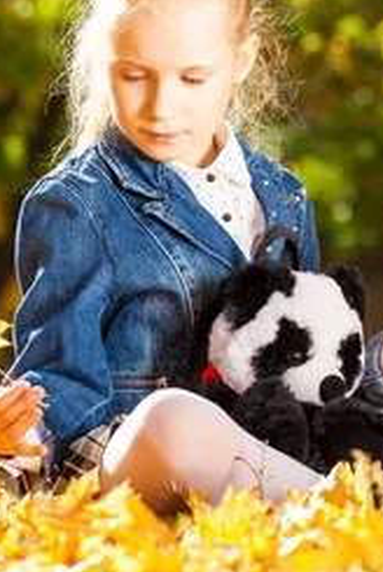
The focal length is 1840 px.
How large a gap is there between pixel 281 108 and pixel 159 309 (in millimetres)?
1013

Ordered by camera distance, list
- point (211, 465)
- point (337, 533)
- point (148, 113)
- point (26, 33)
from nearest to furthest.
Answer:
1. point (337, 533)
2. point (211, 465)
3. point (148, 113)
4. point (26, 33)

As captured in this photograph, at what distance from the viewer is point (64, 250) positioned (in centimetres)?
430

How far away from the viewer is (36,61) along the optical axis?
18.9 metres

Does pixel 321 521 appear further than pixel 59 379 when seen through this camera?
No

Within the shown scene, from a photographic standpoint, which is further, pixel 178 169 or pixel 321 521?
pixel 178 169

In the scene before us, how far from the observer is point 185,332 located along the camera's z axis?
442 centimetres

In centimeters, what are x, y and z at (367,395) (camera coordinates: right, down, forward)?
(43, 27, 447)

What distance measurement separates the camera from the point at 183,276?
14.5 feet

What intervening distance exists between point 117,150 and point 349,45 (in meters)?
16.7

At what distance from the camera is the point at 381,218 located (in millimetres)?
23397

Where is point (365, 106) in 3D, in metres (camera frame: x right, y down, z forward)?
(2.05, -2.11, 21.86)

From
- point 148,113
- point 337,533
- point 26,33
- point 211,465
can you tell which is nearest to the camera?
point 337,533

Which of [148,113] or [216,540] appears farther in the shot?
[148,113]

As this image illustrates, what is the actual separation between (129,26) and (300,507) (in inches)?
62.1

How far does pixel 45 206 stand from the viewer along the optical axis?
4.37 metres

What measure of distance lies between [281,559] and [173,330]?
1889mm

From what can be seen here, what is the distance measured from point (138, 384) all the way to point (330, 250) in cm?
2121

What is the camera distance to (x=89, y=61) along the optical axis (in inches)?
185

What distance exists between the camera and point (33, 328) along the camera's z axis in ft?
14.0

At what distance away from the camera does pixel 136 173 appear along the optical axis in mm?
4457

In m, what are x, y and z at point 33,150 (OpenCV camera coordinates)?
(-1.68, -1.44, 19.80)

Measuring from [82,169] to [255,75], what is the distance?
901 mm
